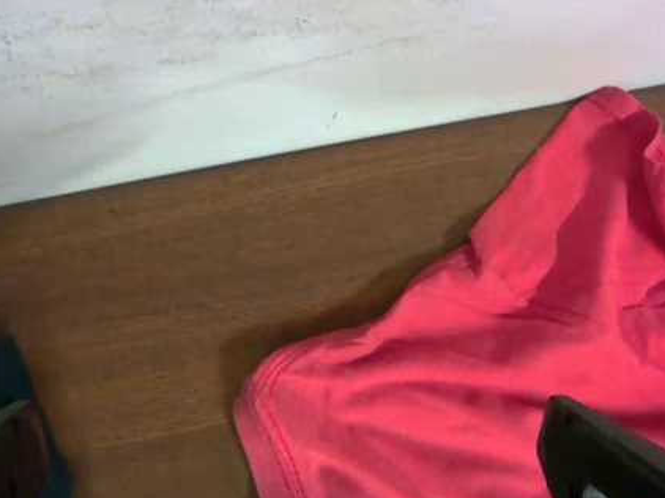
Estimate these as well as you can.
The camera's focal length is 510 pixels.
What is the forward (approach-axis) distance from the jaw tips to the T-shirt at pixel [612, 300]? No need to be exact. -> 0.17 metres
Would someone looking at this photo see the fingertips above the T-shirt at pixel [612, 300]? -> no
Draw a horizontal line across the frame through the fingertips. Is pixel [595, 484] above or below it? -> below
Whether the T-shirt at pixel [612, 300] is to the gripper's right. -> yes
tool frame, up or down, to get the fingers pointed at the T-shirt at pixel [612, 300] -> down
